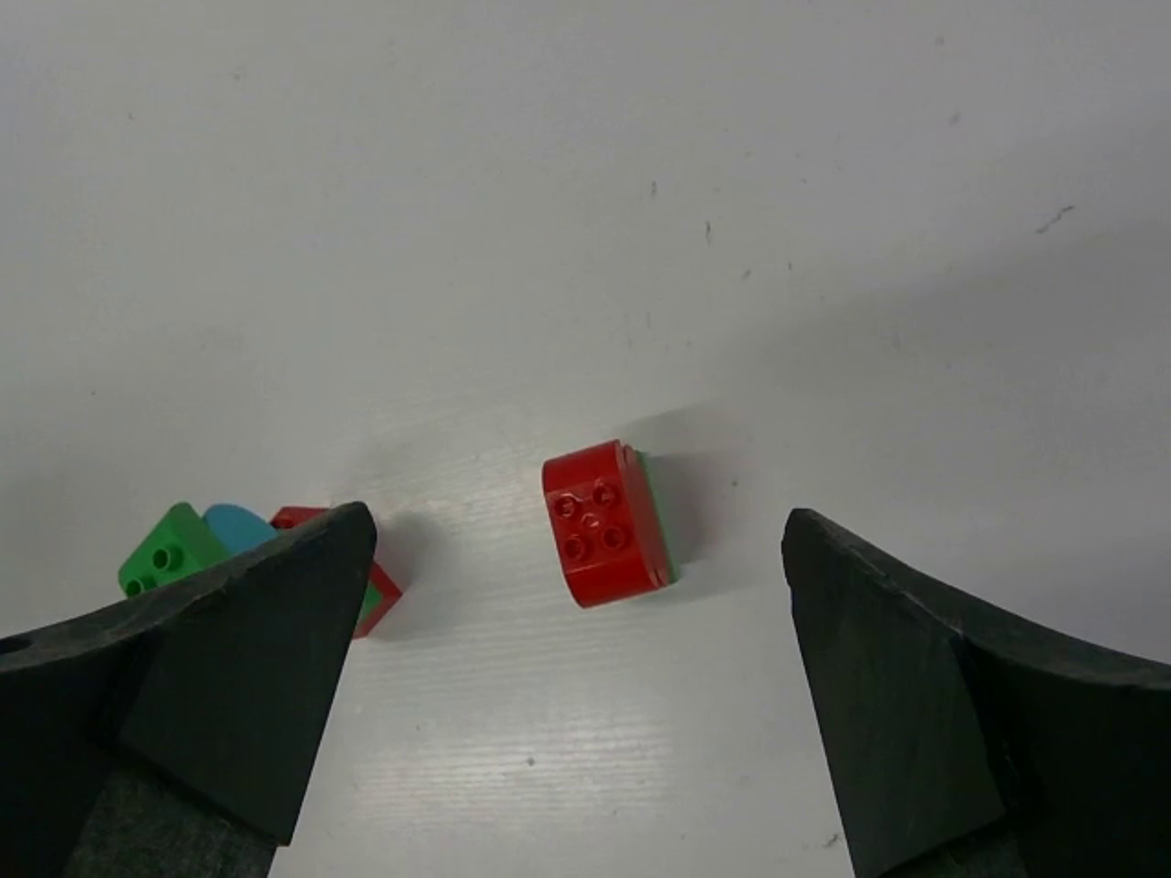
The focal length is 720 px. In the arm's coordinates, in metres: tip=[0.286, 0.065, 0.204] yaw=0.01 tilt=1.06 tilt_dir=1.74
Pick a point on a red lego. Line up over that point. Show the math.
Red lego: pixel (612, 547)
Going straight down, the gripper lands at: (710, 542)
Error right in the image ~ -0.027 m
Error up in the image ~ -0.003 m
Image right, in the arm's axes = (cos(yaw), sin(yaw)) = (cos(0.01), sin(0.01)) = (1.000, 0.010)
Image up, in the arm's axes = (-sin(yaw), cos(yaw)) = (-0.010, 1.000)
Move = error right * image right + error up * image up = -0.027 * (1.000, 0.010) + (-0.003) * (-0.010, 1.000) = (-0.027, -0.003) m
Target = tip + move = (0.286, 0.065) + (-0.027, -0.003) = (0.259, 0.062) m
Length of the move = sqrt((-0.027)**2 + (-0.003)**2) = 0.027 m
Lined up before moving (within 0.02 m)? 0.027 >= 0.02, so no
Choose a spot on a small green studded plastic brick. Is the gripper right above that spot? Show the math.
Small green studded plastic brick: pixel (180, 547)
Going straight down, the gripper lands at: (710, 542)
Error right in the image ~ -0.181 m
Error up in the image ~ -0.003 m
Image right, in the arm's axes = (cos(yaw), sin(yaw)) = (cos(0.01), sin(0.01)) = (1.000, 0.010)
Image up, in the arm's axes = (-sin(yaw), cos(yaw)) = (-0.010, 1.000)
Move = error right * image right + error up * image up = -0.181 * (1.000, 0.010) + (-0.003) * (-0.010, 1.000) = (-0.181, -0.005) m
Target = tip + move = (0.286, 0.065) + (-0.181, -0.005) = (0.105, 0.060) m
Length of the move = sqrt((-0.181)**2 + (-0.005)**2) = 0.181 m
Lined up (within 0.02 m)? 0.181 >= 0.02, so no
